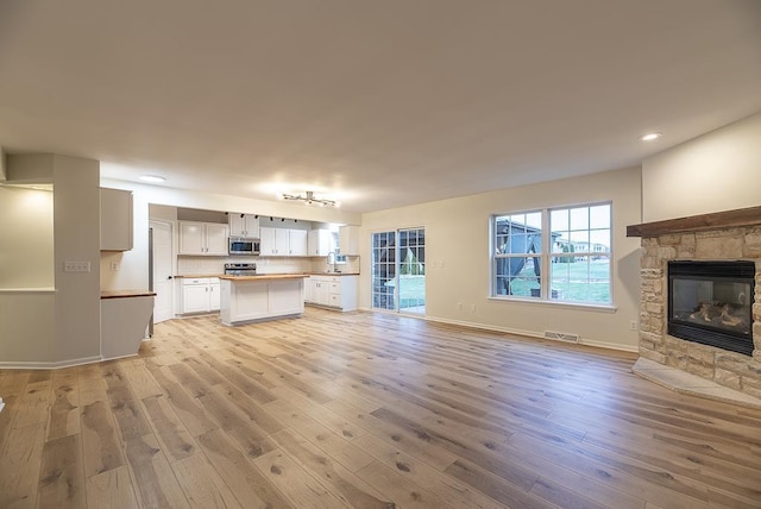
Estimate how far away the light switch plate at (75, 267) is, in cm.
369.7
